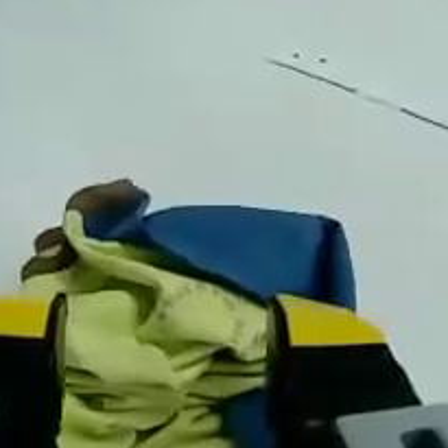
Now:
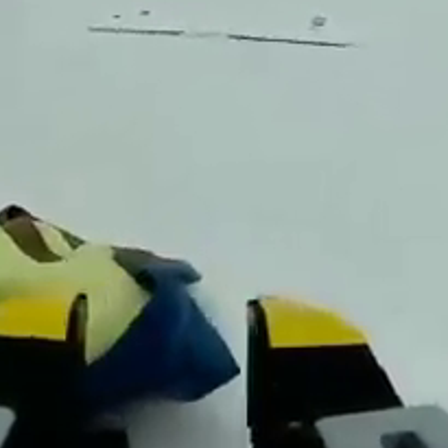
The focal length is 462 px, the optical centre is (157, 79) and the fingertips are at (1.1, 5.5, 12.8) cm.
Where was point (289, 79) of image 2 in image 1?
[438, 166]
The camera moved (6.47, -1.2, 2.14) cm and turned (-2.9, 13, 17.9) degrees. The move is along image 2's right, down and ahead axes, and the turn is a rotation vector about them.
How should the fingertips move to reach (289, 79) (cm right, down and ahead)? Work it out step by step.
In image 1: (438, 166)
Lens distortion: too large to triangulate
Depth ≈ 35.7 cm
Right of the camera ≈ 10.5 cm
Down from the camera ≈ 0.0 cm
From the fingertips = (right, down, depth) − fingertips = (10.5, 0.0, 35.7) − (1.1, 5.5, 12.8) = (9.4, -5.5, 22.9) cm
Would closing now pinch that exact spot? no
